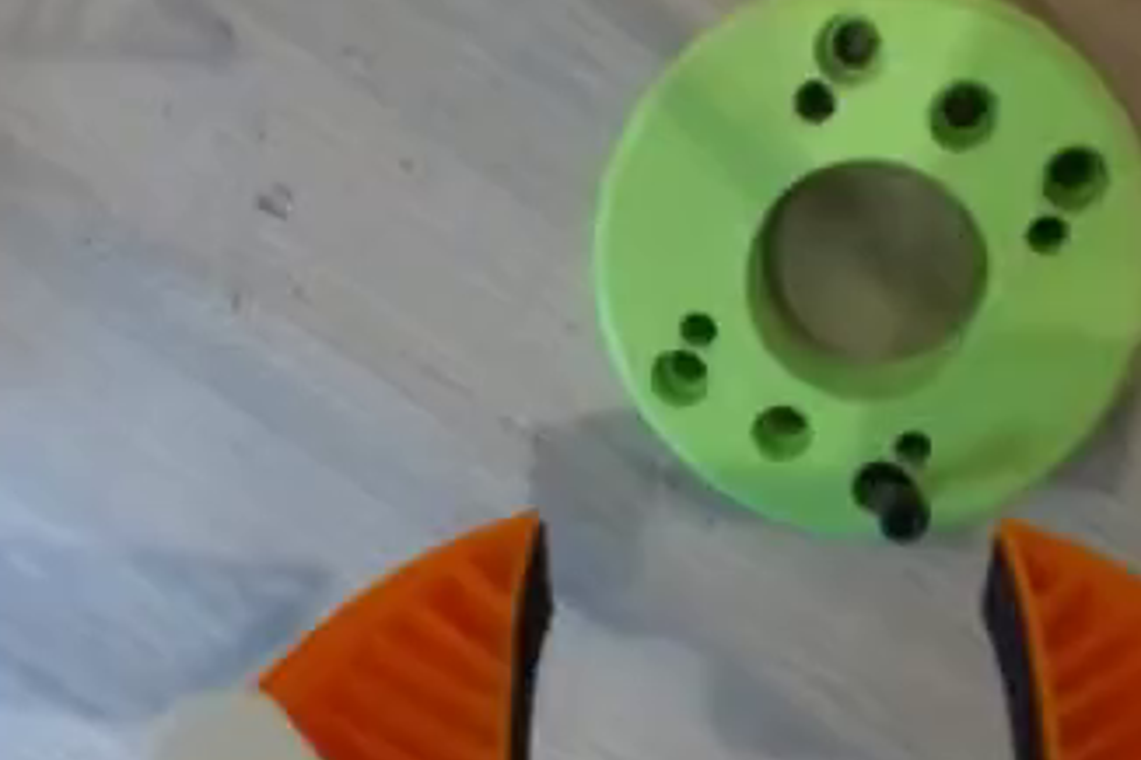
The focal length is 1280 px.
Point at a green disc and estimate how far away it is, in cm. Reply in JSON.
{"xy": [887, 71], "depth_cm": 18.7}
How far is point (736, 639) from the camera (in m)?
0.255
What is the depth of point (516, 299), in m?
0.231
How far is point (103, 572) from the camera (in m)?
0.270
